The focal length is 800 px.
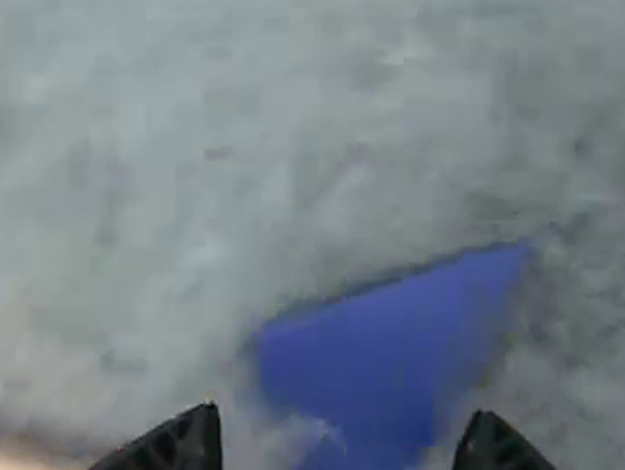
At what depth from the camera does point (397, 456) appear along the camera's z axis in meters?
0.130

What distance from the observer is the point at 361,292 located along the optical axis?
14.1cm

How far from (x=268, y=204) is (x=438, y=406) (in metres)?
0.045

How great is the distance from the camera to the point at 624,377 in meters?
0.141

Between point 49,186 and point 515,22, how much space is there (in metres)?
0.086

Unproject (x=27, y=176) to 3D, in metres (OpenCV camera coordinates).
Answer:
(-0.050, -0.010, 0.141)

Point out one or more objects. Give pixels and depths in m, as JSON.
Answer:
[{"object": "blue triangle", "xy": [395, 347], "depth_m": 0.130}]

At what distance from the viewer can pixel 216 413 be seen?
130mm

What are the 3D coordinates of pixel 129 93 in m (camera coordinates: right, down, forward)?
(-0.032, -0.025, 0.142)

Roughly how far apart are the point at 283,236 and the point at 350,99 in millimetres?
27

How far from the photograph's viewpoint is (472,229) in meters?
0.142

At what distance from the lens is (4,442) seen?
0.448ft

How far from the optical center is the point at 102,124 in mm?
142

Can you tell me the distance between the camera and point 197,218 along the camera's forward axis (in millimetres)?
141

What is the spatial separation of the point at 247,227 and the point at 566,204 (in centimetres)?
5.6
